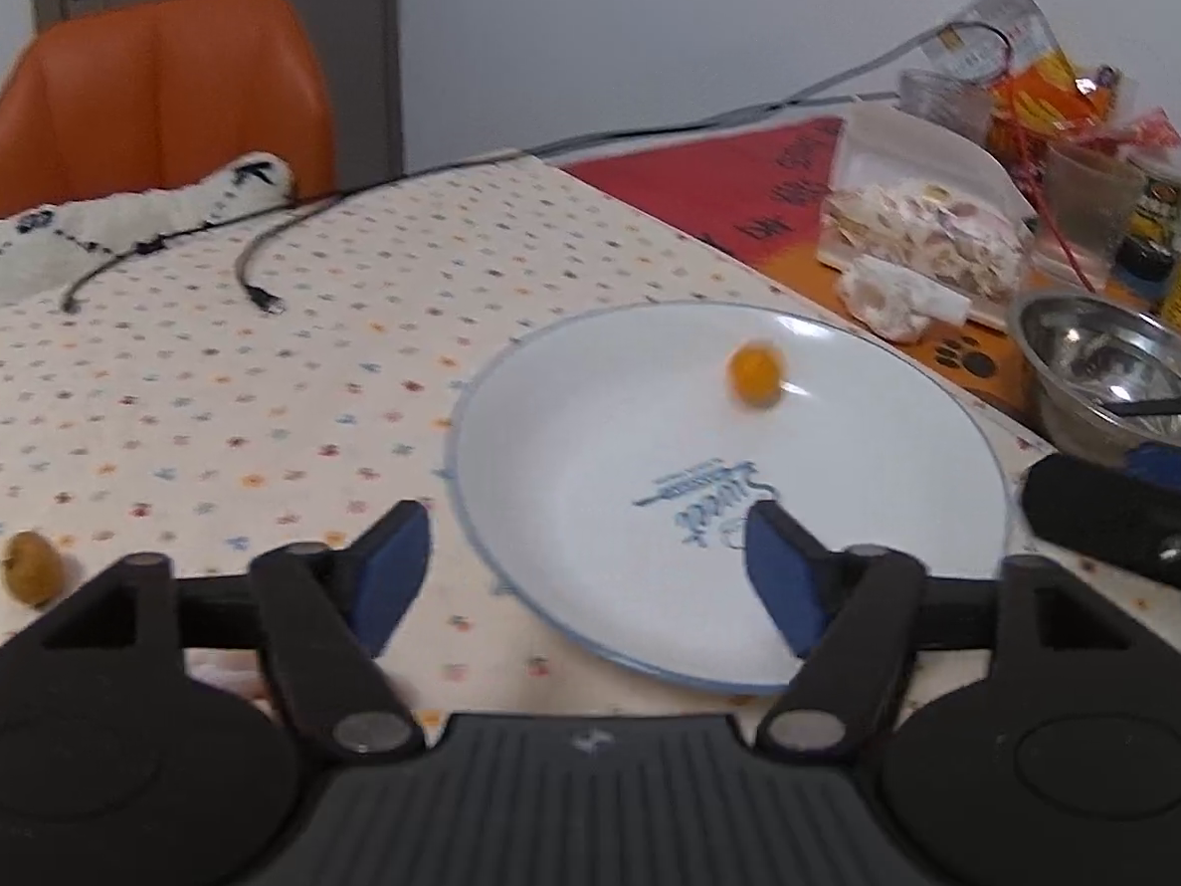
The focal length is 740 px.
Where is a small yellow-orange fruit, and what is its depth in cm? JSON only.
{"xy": [755, 368], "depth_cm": 32.4}
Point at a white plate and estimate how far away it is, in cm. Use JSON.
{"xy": [606, 463], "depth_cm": 30.1}
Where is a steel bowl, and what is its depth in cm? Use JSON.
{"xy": [1092, 350], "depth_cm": 35.4}
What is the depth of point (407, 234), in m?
0.506
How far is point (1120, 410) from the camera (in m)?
0.334
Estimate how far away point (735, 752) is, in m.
0.057
